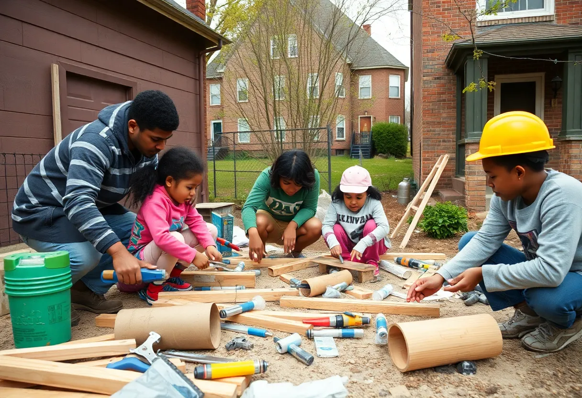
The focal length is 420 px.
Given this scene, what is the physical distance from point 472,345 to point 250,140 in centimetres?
1146

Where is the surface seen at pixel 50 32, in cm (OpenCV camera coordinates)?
(-325, -225, 570)

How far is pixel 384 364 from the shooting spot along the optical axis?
245 cm

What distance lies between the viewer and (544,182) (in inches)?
95.5

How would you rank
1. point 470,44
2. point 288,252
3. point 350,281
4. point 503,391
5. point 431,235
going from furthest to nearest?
point 470,44 > point 431,235 > point 288,252 > point 350,281 > point 503,391

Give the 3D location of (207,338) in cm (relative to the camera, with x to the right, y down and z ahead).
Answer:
(-50, 83, 252)

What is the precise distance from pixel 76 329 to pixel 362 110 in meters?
31.0

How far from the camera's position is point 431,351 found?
224 cm

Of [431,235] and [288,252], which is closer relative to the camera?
[288,252]

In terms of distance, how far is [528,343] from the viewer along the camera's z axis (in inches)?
102

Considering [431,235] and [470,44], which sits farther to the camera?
[470,44]

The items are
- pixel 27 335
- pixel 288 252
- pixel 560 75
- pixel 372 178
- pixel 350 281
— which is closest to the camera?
pixel 27 335

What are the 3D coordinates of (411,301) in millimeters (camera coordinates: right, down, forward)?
(969, 823, 3391)

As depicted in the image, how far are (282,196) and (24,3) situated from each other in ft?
13.4

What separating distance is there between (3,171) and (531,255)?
564cm

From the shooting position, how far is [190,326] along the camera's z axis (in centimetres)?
250

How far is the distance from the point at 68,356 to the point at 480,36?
9.69m

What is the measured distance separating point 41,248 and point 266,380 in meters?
1.93

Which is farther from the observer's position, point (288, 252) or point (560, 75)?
point (560, 75)

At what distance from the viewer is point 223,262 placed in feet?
15.1

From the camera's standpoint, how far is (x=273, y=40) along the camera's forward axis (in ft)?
37.3

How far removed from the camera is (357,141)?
32.0 metres

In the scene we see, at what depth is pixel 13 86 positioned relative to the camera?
5211mm
